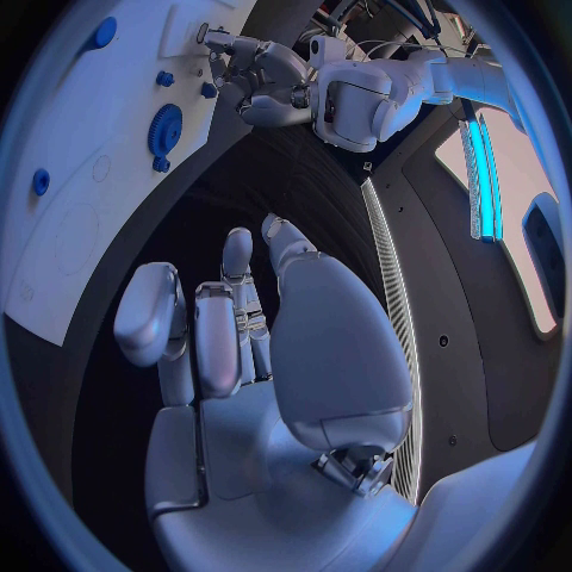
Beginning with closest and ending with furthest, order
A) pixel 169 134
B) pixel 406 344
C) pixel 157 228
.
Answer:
pixel 169 134 → pixel 157 228 → pixel 406 344

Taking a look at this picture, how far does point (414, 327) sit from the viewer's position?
3.611ft

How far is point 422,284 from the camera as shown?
115.7cm

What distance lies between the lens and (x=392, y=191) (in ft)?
6.110

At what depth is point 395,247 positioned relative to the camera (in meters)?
1.580

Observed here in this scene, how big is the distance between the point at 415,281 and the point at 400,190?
1212mm

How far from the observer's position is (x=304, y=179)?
4.076 ft

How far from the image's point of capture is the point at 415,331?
1078mm

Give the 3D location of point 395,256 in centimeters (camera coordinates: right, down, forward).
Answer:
(127.5, -26.3, 152.6)

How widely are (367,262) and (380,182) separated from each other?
159.3 centimetres

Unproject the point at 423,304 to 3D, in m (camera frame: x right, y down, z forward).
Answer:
(1.265, 0.131, 1.093)

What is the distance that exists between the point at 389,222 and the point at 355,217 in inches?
22.74

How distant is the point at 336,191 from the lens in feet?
5.270

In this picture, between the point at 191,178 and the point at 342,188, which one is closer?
the point at 191,178

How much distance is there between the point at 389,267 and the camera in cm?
154.9

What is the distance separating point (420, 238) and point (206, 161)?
1.933 m

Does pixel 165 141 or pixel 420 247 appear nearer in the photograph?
pixel 165 141
